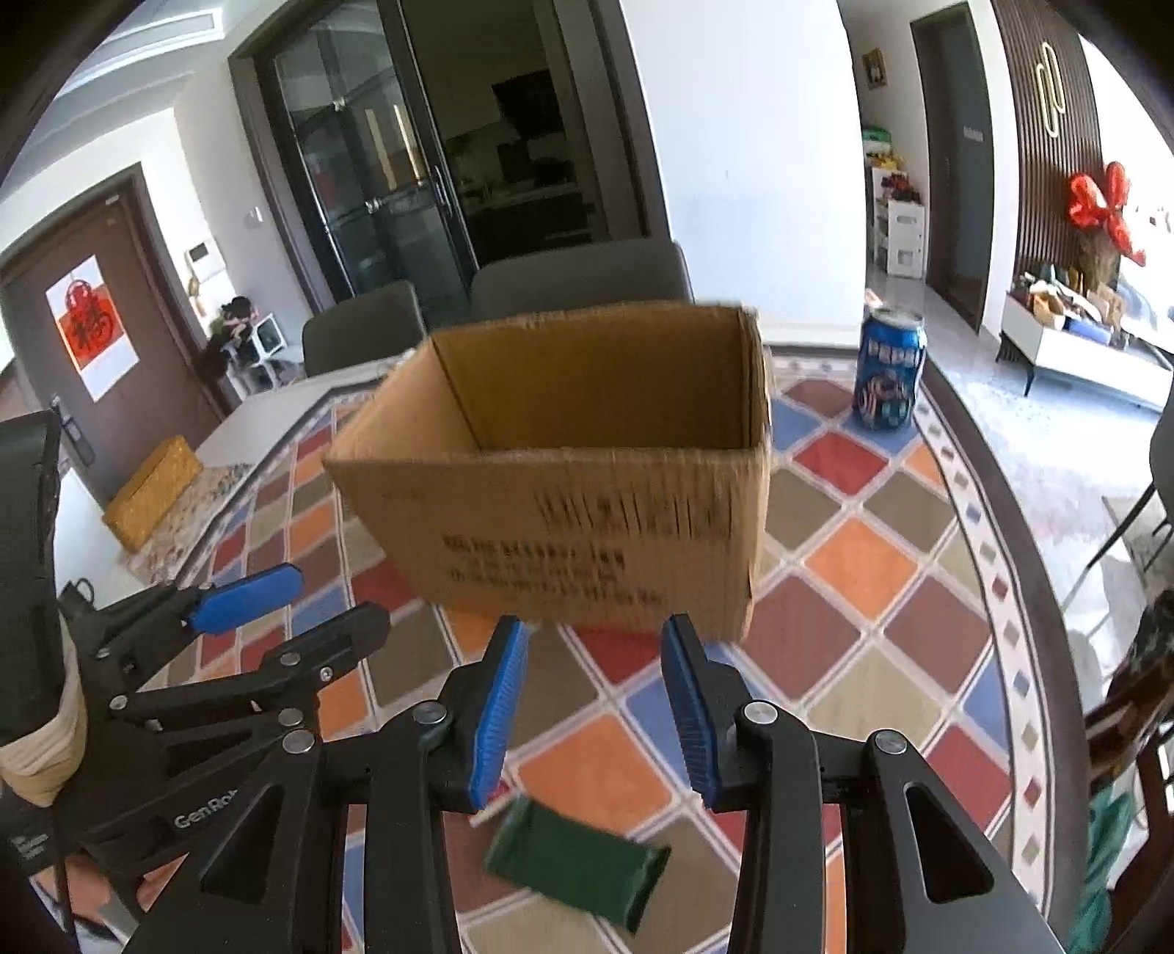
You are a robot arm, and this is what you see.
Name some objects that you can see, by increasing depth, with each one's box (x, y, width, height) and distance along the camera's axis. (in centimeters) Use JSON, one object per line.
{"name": "green rectangular package", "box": [485, 796, 186, 137], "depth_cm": 16.4}
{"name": "brown cardboard box", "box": [325, 304, 445, 336], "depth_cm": 16.7}
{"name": "blue pepsi can", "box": [854, 307, 73, 124], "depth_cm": 29.5}
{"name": "dark gray chair", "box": [471, 238, 222, 83], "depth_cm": 61.4}
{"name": "dark gray chair", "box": [302, 280, 124, 96], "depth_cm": 83.2}

